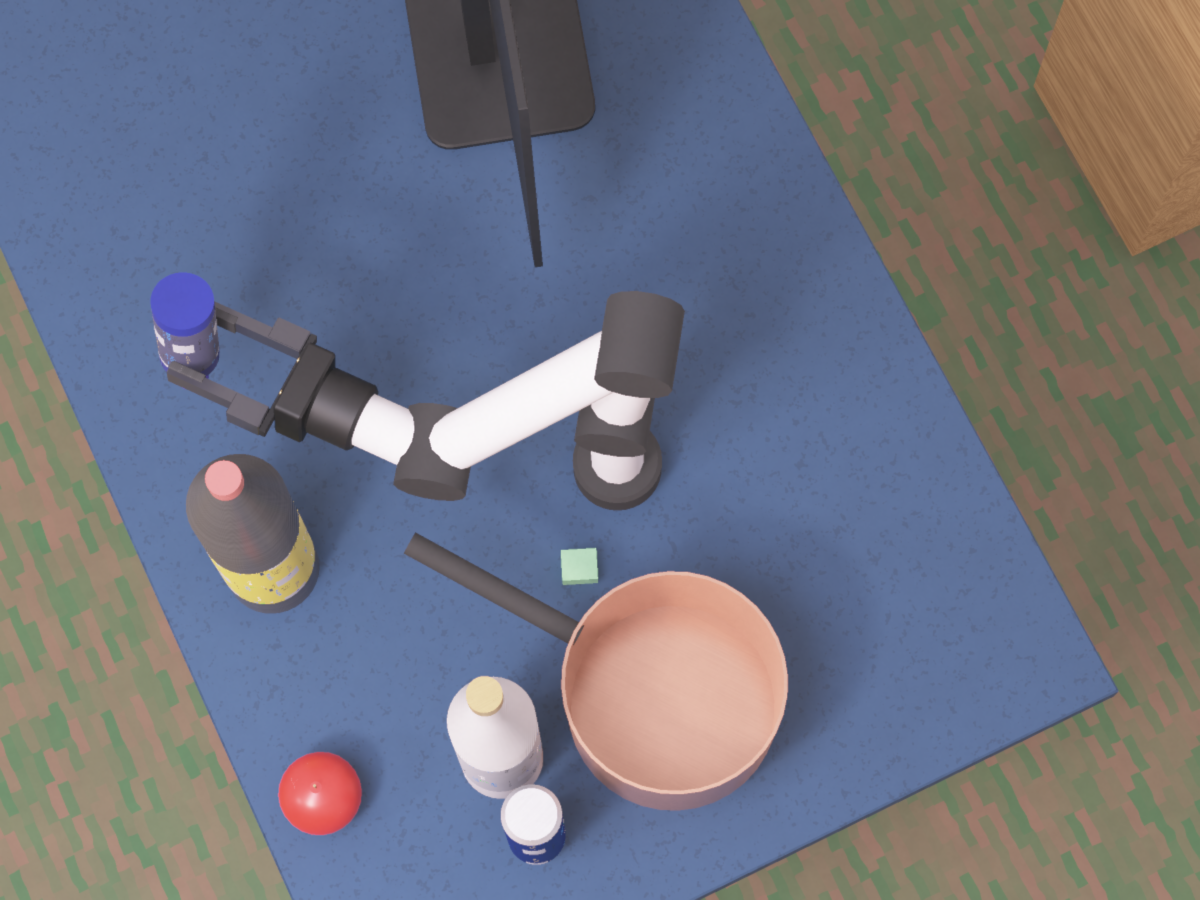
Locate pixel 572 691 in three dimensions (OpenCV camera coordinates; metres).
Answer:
(-0.025, 0.224, 2.422)

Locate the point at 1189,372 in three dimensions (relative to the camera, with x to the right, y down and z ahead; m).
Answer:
(0.787, -0.103, 3.491)

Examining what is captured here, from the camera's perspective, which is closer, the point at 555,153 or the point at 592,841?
the point at 592,841

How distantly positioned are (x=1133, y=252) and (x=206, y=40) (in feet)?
4.73

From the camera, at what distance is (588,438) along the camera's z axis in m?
2.28

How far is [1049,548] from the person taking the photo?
11.238ft

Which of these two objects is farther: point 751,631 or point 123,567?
point 123,567

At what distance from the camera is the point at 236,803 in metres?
3.34

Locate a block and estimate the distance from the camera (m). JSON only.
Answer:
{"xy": [579, 566], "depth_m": 2.442}

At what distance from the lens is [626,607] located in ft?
7.90

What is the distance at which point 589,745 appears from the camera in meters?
2.41

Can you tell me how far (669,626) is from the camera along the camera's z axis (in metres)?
2.44

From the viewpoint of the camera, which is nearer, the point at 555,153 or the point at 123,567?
the point at 555,153

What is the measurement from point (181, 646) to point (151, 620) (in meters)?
0.99

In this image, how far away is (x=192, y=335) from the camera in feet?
7.34

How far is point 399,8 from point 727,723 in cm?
79.4

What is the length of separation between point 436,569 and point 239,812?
1.12 m

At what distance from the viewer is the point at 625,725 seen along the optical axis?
241.2cm
